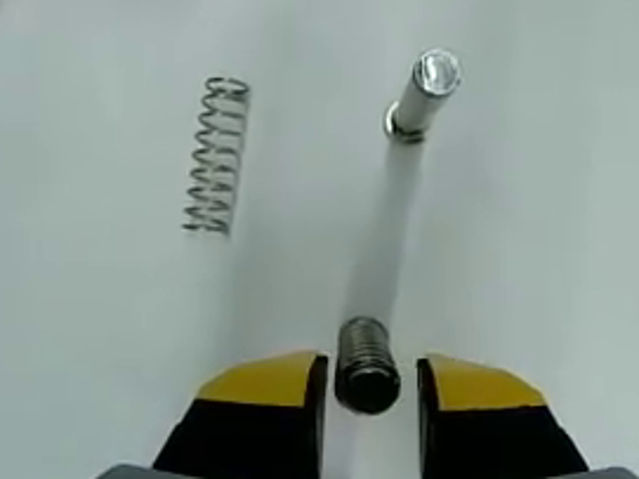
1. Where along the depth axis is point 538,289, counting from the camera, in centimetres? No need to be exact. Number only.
16
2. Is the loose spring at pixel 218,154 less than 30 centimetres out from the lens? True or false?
True.
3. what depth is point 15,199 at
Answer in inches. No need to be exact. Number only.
7
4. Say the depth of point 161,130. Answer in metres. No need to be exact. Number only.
0.17
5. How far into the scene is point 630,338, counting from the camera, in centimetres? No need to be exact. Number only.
16
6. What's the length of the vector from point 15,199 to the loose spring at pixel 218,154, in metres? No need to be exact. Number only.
0.09
